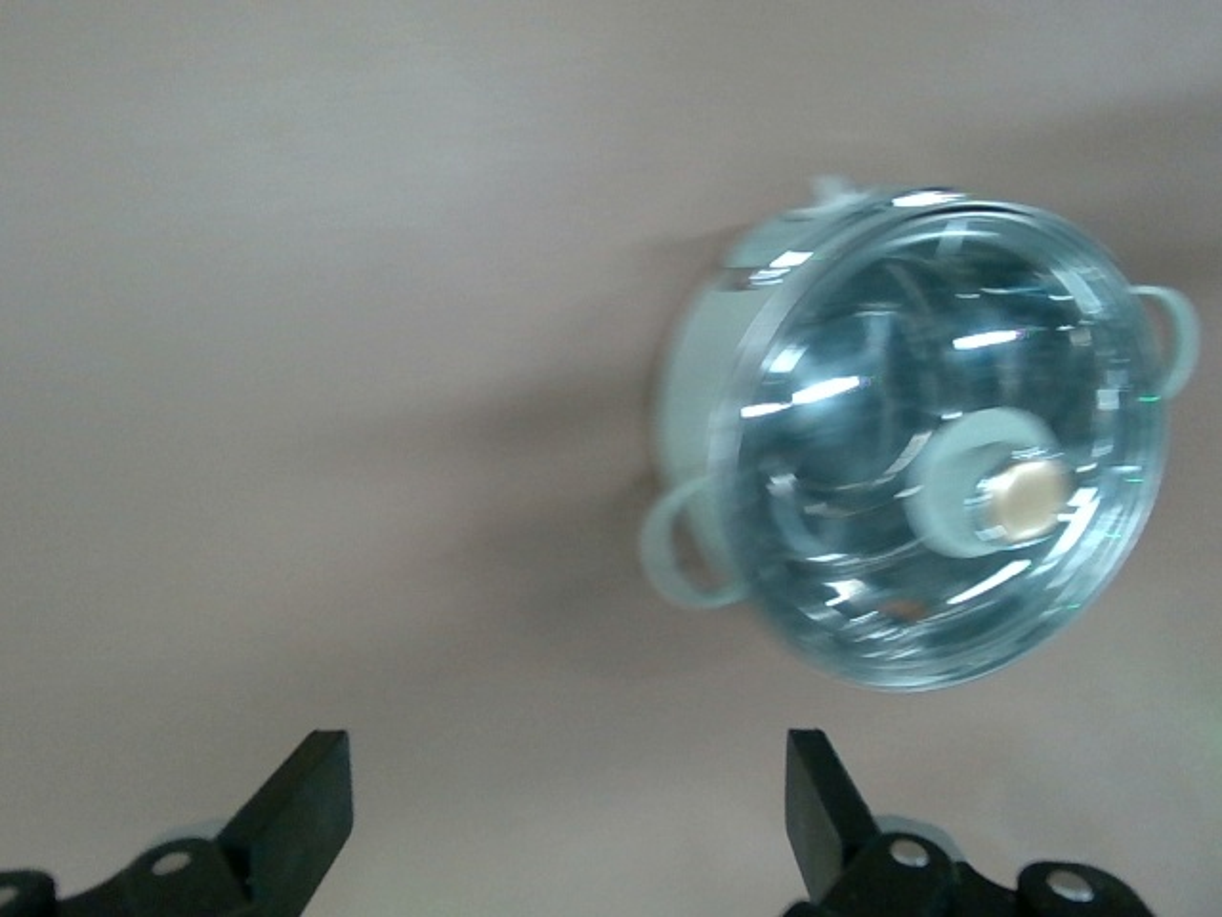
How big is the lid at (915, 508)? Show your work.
Physical span: about 24.6 cm
Endpoints: (852, 679), (1027, 208)
Span in pixels = sqrt((1027 - 852)^2 + (679 - 208)^2) = 502 px
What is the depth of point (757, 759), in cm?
56.2
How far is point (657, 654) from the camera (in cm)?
52.2
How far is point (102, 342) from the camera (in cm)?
40.5
